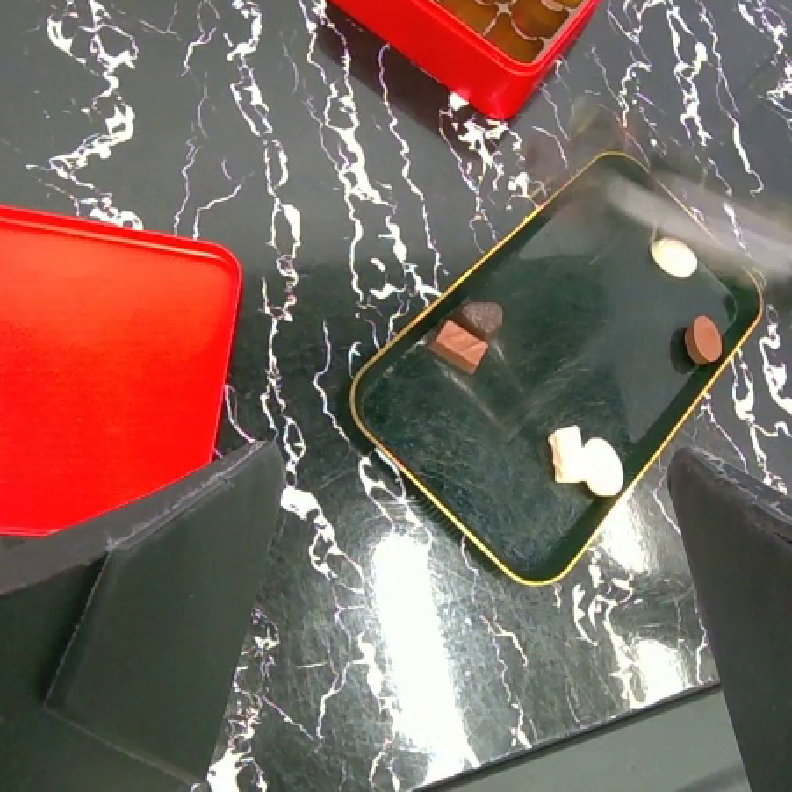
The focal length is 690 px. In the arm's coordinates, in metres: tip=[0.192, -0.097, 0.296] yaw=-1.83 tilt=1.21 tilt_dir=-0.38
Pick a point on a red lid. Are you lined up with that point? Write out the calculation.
Red lid: pixel (79, 336)
Spot straight below the gripper: (332, 554)
Gap right in the picture ≈ -0.158 m
Gap up in the picture ≈ 0.119 m
Picture right, in the arm's axes = (cos(yaw), sin(yaw)) = (cos(-1.83), sin(-1.83)) = (-0.256, -0.967)
Picture up, in the arm's axes = (-sin(yaw), cos(yaw)) = (0.967, -0.256)
Move = gap right × picture right + gap up × picture up = -0.158 × (-0.256, -0.967) + 0.119 × (0.967, -0.256) = (0.156, 0.122) m
New position = tip + move = (0.192, -0.097) + (0.156, 0.122) = (0.348, 0.025) m
Length of the move = √(0.156² + 0.122²) = 0.198 m
Lined up (within 0.02 m)? 0.198 ≥ 0.02, so no
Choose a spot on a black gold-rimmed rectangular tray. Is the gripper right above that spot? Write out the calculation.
Black gold-rimmed rectangular tray: pixel (585, 353)
Spot straight below the gripper: (332, 554)
Gap right in the picture ≈ 0.170 m
Gap up in the picture ≈ 0.148 m
Picture right, in the arm's axes = (cos(yaw), sin(yaw)) = (cos(-1.83), sin(-1.83)) = (-0.256, -0.967)
Picture up, in the arm's axes = (-sin(yaw), cos(yaw)) = (0.967, -0.256)
Move = gap right × picture right + gap up × picture up = 0.170 × (-0.256, -0.967) + 0.148 × (0.967, -0.256) = (0.100, -0.202) m
New position = tip + move = (0.192, -0.097) + (0.100, -0.202) = (0.292, -0.299) m
Length of the move = √(0.100² + (-0.202)²) = 0.225 m
Lined up (within 0.02 m)? 0.225 ≥ 0.02, so no
